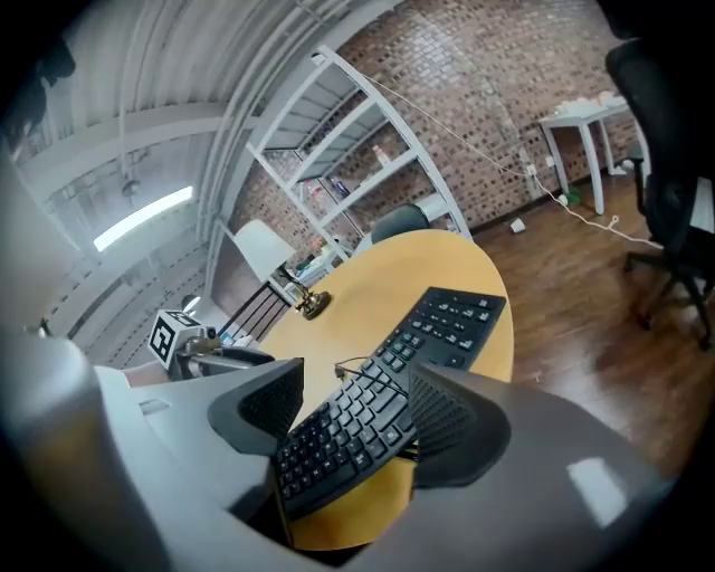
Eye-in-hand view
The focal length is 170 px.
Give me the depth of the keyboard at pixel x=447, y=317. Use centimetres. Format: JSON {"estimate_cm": 21}
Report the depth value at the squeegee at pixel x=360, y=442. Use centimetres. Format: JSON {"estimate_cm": null}
